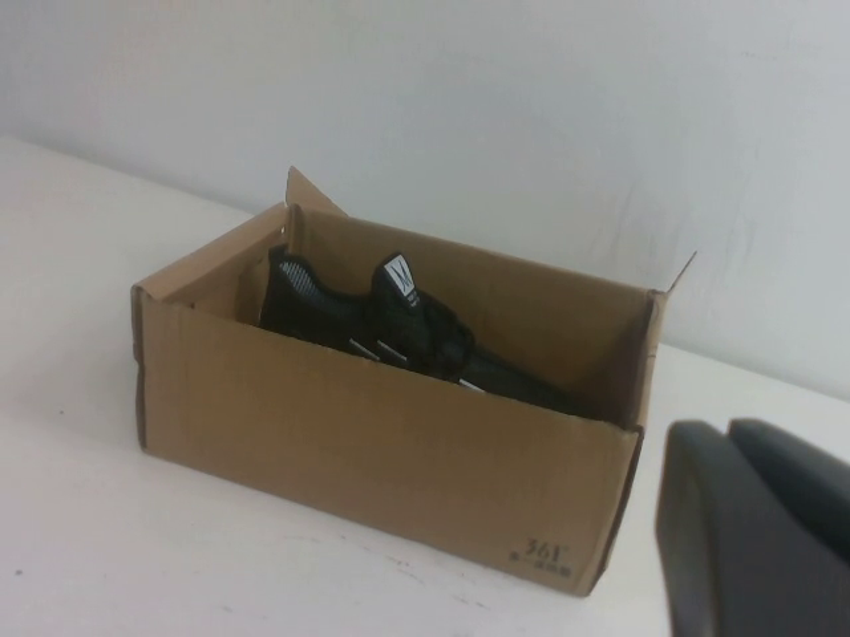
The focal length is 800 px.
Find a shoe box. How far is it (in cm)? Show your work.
Position in the image: (373, 453)
Edges: (131, 303), (643, 436)
Size in pixels = √((643 - 131)² + (436 - 303)²) = 529 px
Physical size ≈ 31.5 cm
Depth = focal length × physical size / size in pixels = 800 × 31.5 / 529 = 47.6 cm
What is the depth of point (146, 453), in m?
0.556
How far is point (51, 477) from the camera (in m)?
0.524
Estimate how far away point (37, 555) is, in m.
0.463
